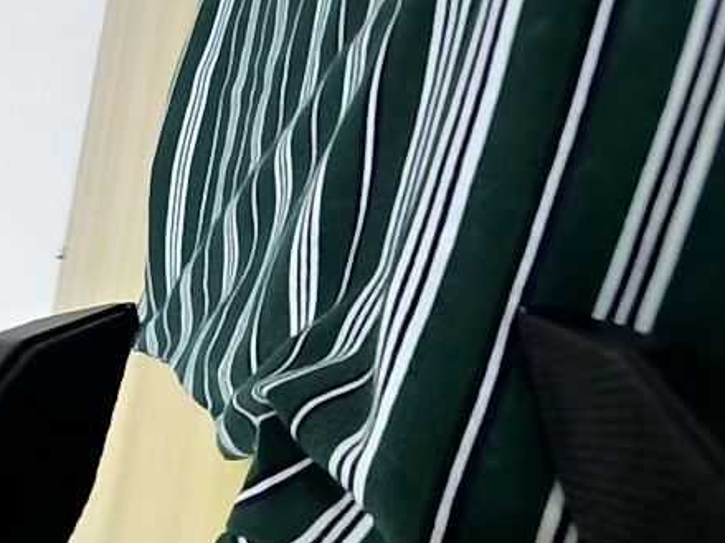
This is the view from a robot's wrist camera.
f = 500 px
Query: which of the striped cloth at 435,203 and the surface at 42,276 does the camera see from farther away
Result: The surface at 42,276
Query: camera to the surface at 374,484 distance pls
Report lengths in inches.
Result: About 4.1 in
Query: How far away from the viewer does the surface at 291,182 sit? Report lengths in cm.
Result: About 17.3 cm
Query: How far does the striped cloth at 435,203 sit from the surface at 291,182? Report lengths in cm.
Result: About 8.1 cm
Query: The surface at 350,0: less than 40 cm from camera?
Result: Yes
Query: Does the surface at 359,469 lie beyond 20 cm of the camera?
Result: No
